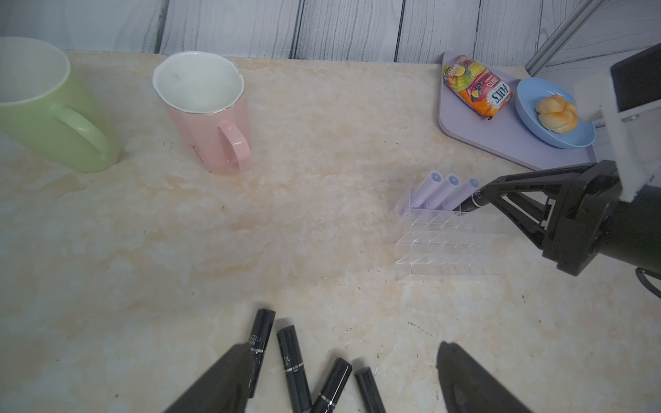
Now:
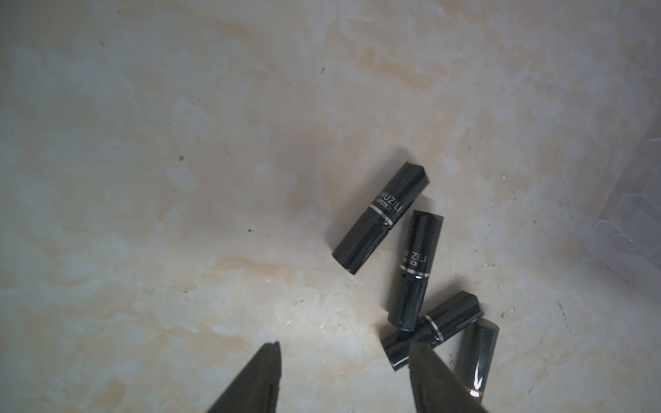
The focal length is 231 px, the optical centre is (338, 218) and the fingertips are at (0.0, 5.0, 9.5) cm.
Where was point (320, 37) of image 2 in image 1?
[186, 280]
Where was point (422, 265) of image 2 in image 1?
[294, 361]
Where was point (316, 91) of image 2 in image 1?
[193, 306]
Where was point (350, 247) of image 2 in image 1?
[249, 382]
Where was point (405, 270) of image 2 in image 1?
[286, 371]
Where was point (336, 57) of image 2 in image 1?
[199, 283]
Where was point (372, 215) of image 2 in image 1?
[248, 352]
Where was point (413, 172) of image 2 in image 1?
[260, 314]
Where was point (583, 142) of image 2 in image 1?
[358, 234]
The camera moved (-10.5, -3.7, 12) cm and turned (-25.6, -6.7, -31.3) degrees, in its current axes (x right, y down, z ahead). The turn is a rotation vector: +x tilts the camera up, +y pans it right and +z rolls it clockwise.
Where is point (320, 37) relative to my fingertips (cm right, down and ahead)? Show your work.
Same point in image 1: (186, 280)
Lens distortion: small
Without the rotation = (186, 280) rotated by (25.6, 6.7, 31.3) degrees = (232, 99)
Shift in x = 232 - 320 = -88 px
Pixels from centre = 232 - 338 = -106 px
Depth = (focal length * move right - pixels from centre * move ahead) / shift = (231 * (-10.5) - (-106) * 12) / (-88) = (-2425.5 - (-1272)) / (-88) = -1153.5 / (-88) = 13.1 cm
Right of the camera: about -1.0 cm
Down from the camera: about -9.6 cm
Offset = (right, down, depth) - fingertips = (-1.0, -9.6, 13.1) - (0.0, 5.0, 9.5) = (-1.0, -14.6, 3.6) cm
Between the fingers? no
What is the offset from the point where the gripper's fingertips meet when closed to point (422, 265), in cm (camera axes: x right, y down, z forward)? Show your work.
Same point in image 1: (294, 361)
Lens distortion: small
Without the rotation = (294, 361) rotated by (25.6, 6.7, 31.3) degrees = (292, 216)
Shift in x = 292 - 422 = -130 px
Pixels from centre = 292 - 338 = -46 px
Depth = (focal length * move right - pixels from centre * move ahead) / shift = (231 * (-10.5) - (-46) * 12) / (-130) = (-2425.5 - (-552)) / (-130) = -1873.5 / (-130) = 14.4 cm
Right of the camera: about 5.3 cm
Down from the camera: about 2.8 cm
Offset = (right, down, depth) - fingertips = (5.3, 2.8, 14.4) - (0.0, 5.0, 9.5) = (5.3, -2.2, 4.9) cm
Between the fingers? no
